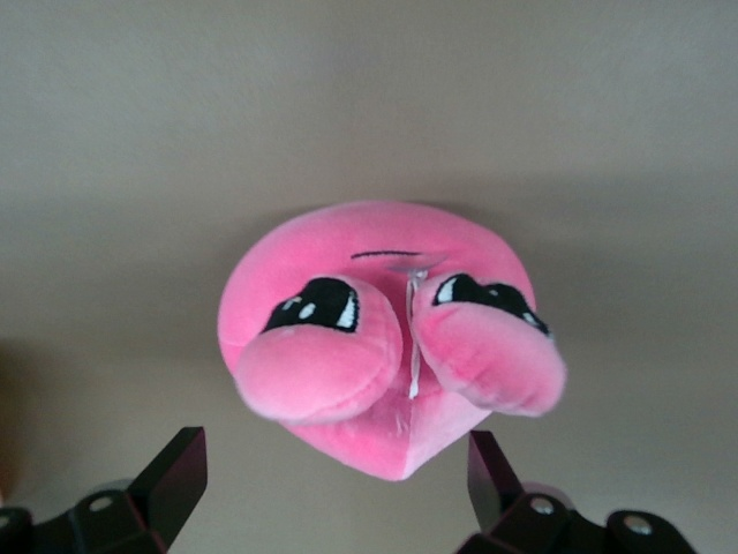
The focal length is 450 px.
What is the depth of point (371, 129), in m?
0.293
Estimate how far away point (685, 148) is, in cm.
29.8
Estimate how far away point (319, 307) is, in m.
0.148
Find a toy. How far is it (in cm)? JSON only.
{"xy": [381, 326], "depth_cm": 14.5}
